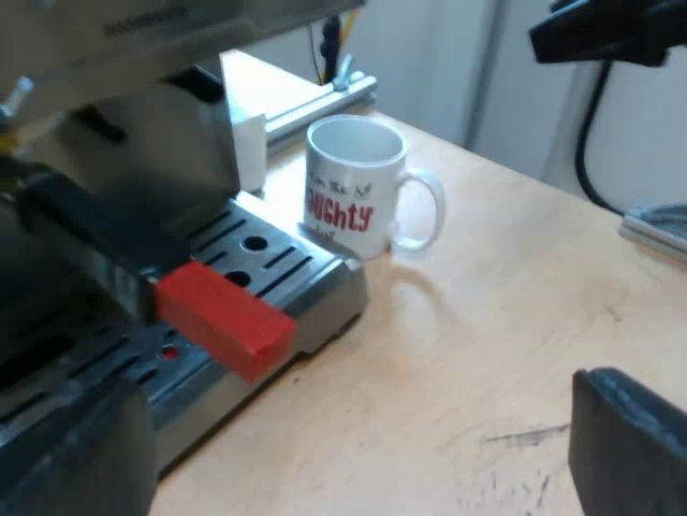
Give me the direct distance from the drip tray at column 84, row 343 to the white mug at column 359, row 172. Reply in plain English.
The distance is about 23.0 centimeters.
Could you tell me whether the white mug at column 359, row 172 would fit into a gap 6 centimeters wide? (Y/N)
N.
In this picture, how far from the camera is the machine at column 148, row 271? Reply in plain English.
22.0 centimeters or so.
